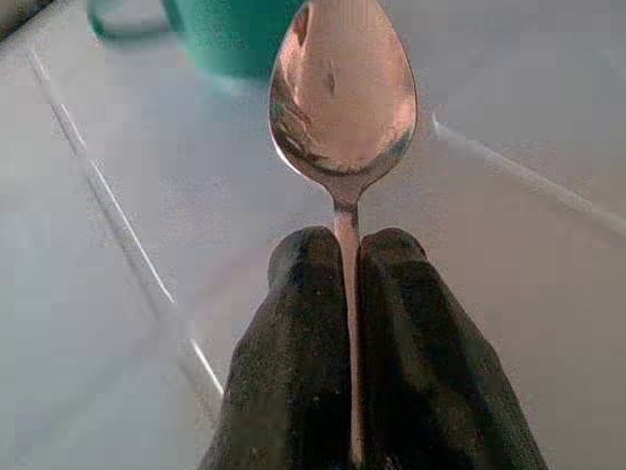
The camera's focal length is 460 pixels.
Prompt: Now find how far the surface at (27, 167) is from the spoon bowl at (342, 84). Tell me briefly.
Response: It's about 14.6cm.

Prompt: Is the surface at (146, 249) more in the foreground than the spoon bowl at (342, 84)? Answer yes or no.
Response: No

Prompt: How far into the scene is the surface at (43, 402), counting from the camera? Tell me briefly.
Response: The depth is 11.4cm.

Prompt: Please tell me the depth of the surface at (130, 244) as seen from the camera. Tell me briefly.
Response: Roughly 14.7cm.

Prompt: What distance is the surface at (27, 167) from the camera at? Tell me briefly.
Response: 18.9cm.

Prompt: Please tell me the depth of the surface at (360, 261) as seen from the camera. Tell me briefly.
Response: Its depth is about 8.9cm.

Prompt: how far is the surface at (43, 402) from the surface at (130, 244) in real life
Tell me briefly.
Response: Roughly 5.2cm in a straight line.

